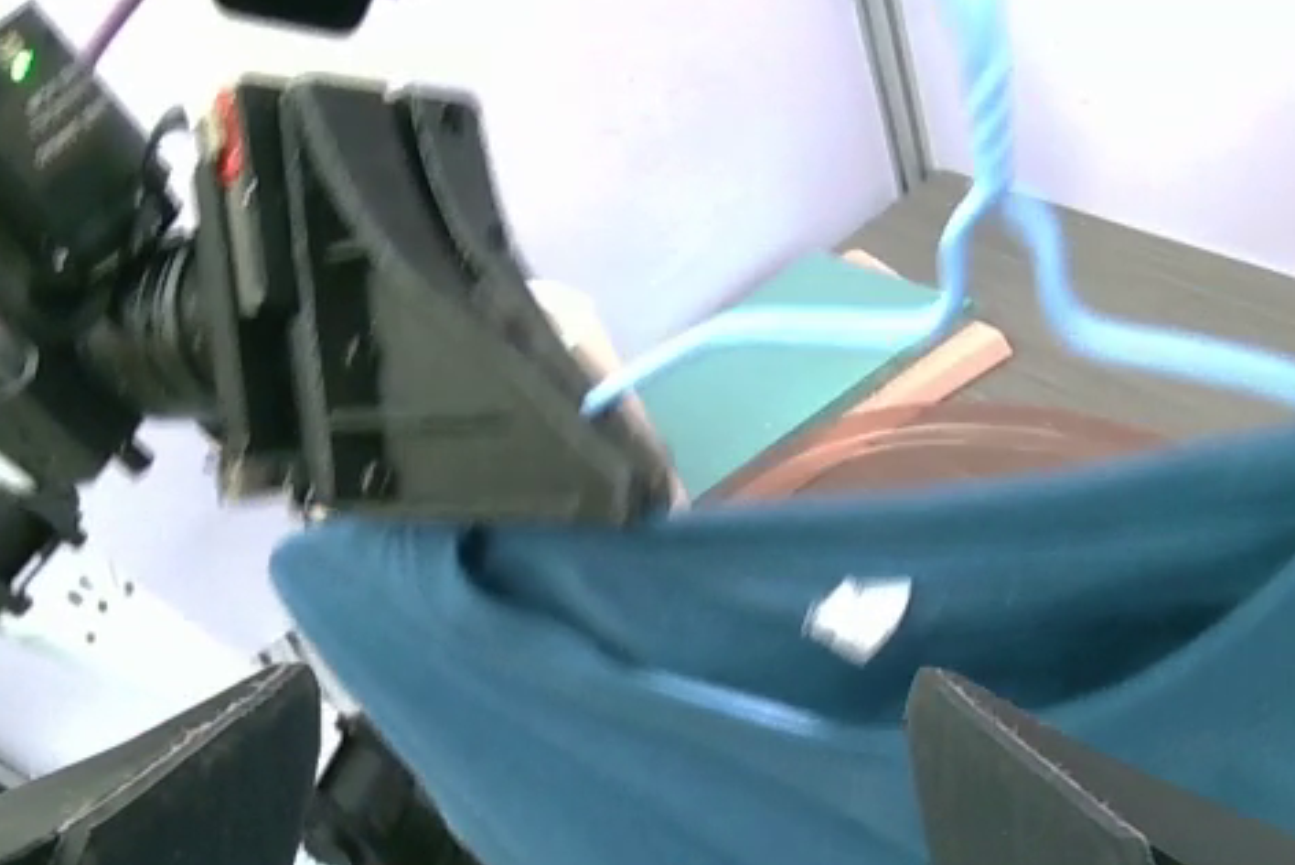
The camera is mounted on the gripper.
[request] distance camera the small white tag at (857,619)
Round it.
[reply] 22 cm.
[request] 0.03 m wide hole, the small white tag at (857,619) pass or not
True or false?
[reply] True.
